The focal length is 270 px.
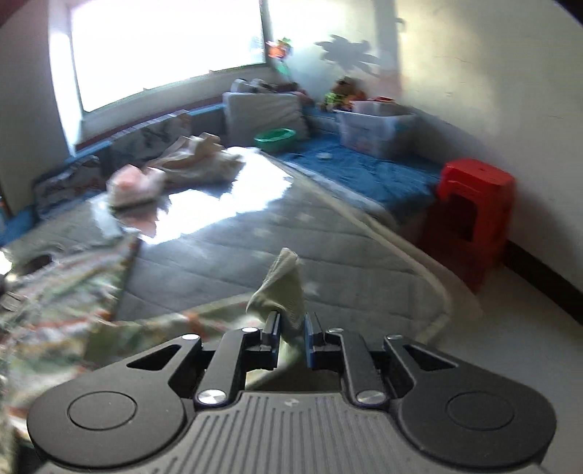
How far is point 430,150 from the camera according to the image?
1330 mm

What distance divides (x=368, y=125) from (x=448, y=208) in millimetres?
654

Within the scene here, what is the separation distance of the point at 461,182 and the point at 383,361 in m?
1.13

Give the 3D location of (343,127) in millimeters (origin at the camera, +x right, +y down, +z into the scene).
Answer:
(324, -765, 1518)

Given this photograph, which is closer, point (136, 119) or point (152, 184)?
point (152, 184)

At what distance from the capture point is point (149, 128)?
1.58 meters

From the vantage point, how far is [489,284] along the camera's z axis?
1.09 metres

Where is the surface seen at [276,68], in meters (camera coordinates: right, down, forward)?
(-0.158, -1.954, 2.416)

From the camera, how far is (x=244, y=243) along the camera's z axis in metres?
0.33

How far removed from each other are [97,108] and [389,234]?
2974 mm

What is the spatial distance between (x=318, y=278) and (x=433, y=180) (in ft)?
3.71

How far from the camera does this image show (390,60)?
4.145 feet

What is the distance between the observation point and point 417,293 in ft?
0.76

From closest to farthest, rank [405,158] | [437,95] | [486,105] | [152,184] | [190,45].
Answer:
[152,184] < [486,105] < [437,95] < [405,158] < [190,45]

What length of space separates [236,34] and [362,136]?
6.836ft

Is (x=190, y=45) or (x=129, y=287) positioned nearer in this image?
(x=129, y=287)

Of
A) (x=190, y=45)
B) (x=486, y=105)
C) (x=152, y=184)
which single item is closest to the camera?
(x=152, y=184)

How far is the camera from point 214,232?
0.36 metres

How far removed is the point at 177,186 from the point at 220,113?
1.62m

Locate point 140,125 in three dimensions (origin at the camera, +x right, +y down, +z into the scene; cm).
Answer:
(-108.3, -91.3, 158.0)

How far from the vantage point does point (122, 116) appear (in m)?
1.97

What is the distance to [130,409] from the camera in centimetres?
4.5

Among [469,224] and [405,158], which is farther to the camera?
[405,158]
